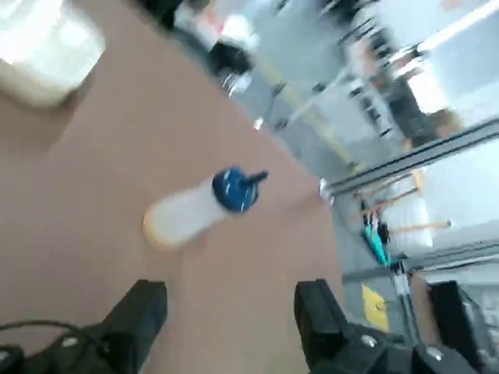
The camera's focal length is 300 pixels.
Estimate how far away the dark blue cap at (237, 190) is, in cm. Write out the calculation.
Actual size ≈ 5.2 cm
Edge pixels: (234, 212), (241, 169)
Size in the image = √((241 - 234)² + (212 - 169)²) = 44 px
Depth = focal length · actual size / size in the image = 300 · 5.2 / 44 = 35.5 cm
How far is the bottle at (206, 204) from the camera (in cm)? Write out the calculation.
Actual size ≈ 5.1 cm
Edge pixels: (196, 186), (216, 222)
Size in the image = √((216 - 196)² + (222 - 186)²) = 41 px
Depth = focal length · actual size / size in the image = 300 · 5.1 / 41 = 37.3 cm
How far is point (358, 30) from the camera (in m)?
5.106
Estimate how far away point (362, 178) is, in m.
0.849
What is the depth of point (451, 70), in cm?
458.9
